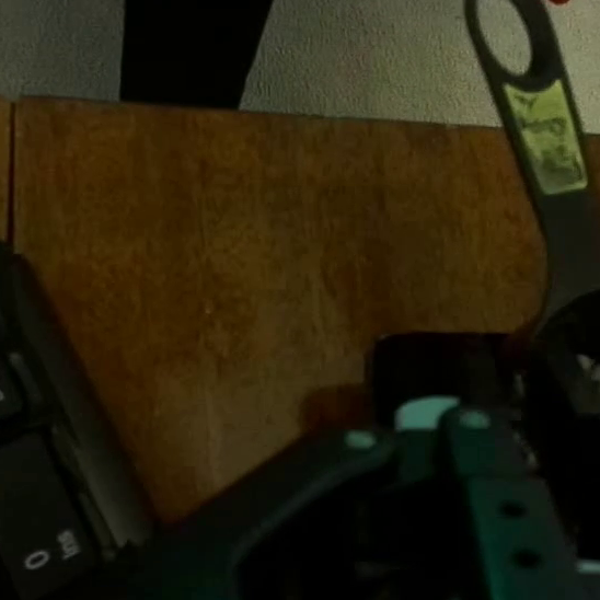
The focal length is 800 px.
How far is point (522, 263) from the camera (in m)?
0.25
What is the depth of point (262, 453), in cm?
20.9
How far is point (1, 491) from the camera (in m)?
0.17
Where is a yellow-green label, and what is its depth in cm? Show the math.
Position in the image: (537, 107)
Endpoints: (535, 92), (564, 192)
Size in pixels = √((564 − 535)² + (192 − 92)²) = 104 px
True size ≈ 2.4 cm
Depth = focal length × true size ÷ size in pixels = 800 × 2.4 ÷ 104 = 18.5 cm
